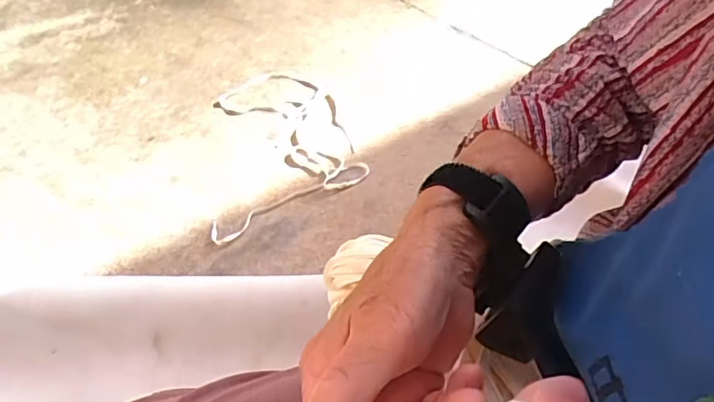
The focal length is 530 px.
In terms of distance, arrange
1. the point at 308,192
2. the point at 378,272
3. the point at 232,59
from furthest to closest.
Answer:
1. the point at 232,59
2. the point at 308,192
3. the point at 378,272

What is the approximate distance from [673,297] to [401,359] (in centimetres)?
11.9

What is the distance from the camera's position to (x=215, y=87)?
1383 millimetres

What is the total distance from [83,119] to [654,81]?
1340mm

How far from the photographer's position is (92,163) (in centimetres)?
117.3

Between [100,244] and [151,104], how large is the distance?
444 millimetres

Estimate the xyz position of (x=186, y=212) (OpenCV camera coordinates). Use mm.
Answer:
(-368, 25, 1135)

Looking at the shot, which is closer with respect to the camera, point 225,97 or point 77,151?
point 77,151

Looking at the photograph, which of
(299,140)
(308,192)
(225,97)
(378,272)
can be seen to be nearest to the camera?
(378,272)

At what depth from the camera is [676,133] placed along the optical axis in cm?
25.3

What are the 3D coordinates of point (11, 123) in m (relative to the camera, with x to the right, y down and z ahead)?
(-0.835, -0.188, 1.271)

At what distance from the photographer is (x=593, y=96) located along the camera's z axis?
0.30m

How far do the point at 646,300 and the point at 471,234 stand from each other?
8.6 cm

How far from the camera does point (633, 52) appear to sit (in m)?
0.29

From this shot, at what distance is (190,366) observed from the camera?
749mm

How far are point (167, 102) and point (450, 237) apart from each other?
4.086ft

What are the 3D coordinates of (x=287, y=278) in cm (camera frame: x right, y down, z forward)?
(-10.9, 12.0, 82.0)

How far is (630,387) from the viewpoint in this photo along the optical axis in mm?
239

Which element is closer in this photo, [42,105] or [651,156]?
[651,156]

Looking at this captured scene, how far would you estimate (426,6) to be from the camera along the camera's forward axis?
180.6 centimetres

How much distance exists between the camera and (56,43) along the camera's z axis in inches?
65.47

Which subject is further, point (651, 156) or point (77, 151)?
point (77, 151)

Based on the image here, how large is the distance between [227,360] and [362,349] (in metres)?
0.61
